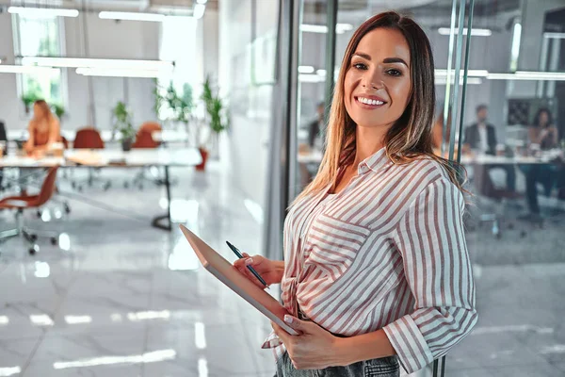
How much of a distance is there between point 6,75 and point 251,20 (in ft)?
12.4

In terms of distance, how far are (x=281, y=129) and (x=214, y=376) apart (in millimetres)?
1891

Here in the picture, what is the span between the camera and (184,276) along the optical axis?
4320 mm

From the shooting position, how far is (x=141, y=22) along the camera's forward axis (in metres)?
11.6

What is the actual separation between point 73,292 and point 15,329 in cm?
67

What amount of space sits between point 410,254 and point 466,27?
0.86 metres

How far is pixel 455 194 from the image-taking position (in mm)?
964

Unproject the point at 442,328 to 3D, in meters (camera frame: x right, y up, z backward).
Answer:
(0.32, -0.28, -0.96)

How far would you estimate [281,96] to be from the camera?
3746mm

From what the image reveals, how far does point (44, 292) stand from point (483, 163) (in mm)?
3936

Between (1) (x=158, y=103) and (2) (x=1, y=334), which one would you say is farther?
(1) (x=158, y=103)

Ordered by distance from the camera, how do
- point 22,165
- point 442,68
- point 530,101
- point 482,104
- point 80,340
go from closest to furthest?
1. point 442,68
2. point 530,101
3. point 80,340
4. point 482,104
5. point 22,165

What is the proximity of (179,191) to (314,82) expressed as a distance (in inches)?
170

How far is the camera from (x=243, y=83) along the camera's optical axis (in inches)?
325

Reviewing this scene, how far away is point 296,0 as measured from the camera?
3.54 m

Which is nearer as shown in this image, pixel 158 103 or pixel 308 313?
pixel 308 313

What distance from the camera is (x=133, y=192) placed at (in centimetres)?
812

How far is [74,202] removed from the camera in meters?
7.34

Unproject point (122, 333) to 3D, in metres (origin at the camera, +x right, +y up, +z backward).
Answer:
(-1.06, -0.96, -3.25)

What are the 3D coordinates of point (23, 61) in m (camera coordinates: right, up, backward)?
(-3.05, 1.49, -5.74)

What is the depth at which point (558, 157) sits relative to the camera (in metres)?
2.30

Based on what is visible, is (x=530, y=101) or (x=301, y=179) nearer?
(x=530, y=101)

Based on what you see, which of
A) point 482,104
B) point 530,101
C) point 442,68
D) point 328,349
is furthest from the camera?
point 482,104
